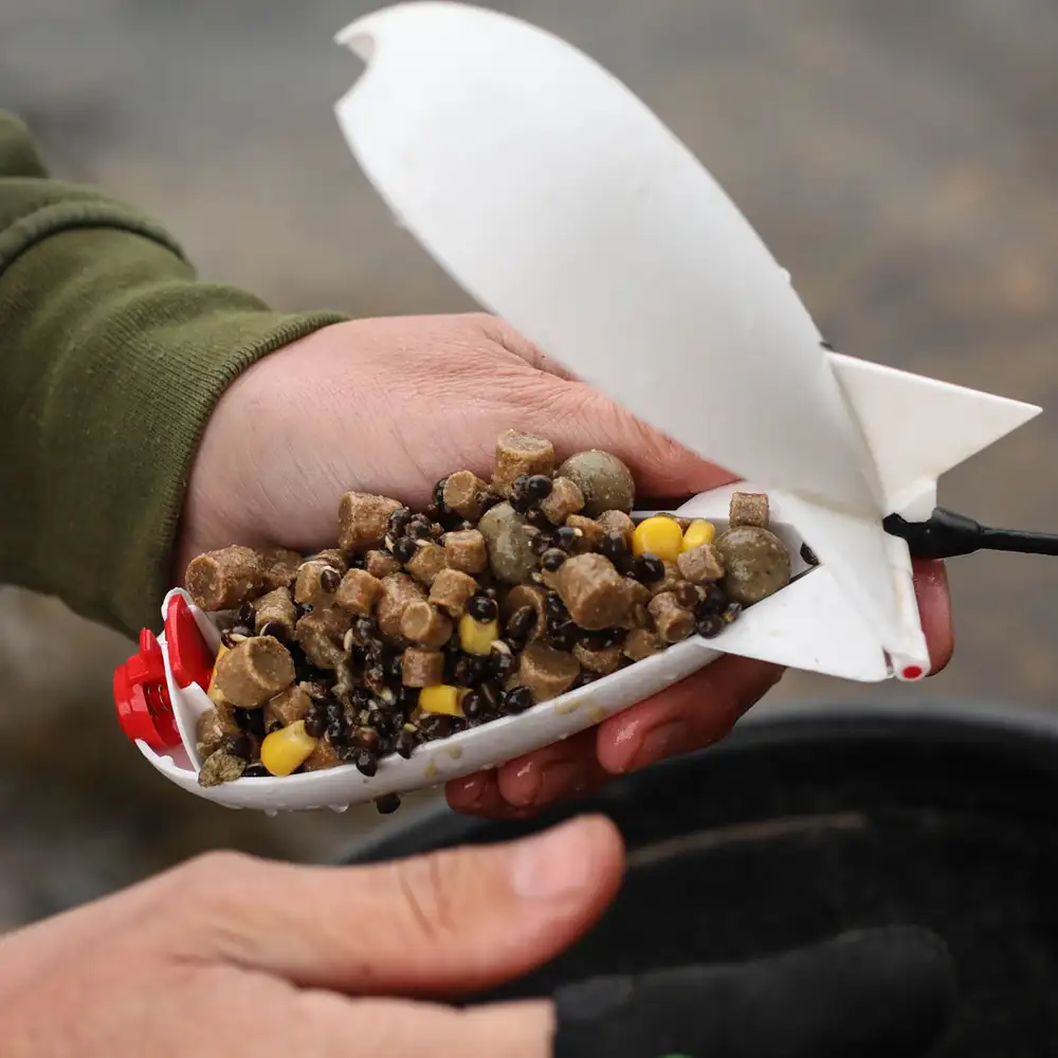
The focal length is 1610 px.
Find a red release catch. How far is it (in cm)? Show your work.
Location: (145, 696)
Edge pixels: (140, 633), (152, 748)
Span in pixels = sqrt((152 - 140)^2 + (748 - 633)^2) = 116 px
Real span: about 2.8 cm
Distance from the camera = focal length * real span / span in pixels = 1610 * 2.8 / 116 = 38.9 cm
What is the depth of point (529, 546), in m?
0.36
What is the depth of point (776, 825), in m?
0.46
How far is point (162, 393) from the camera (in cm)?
45.3
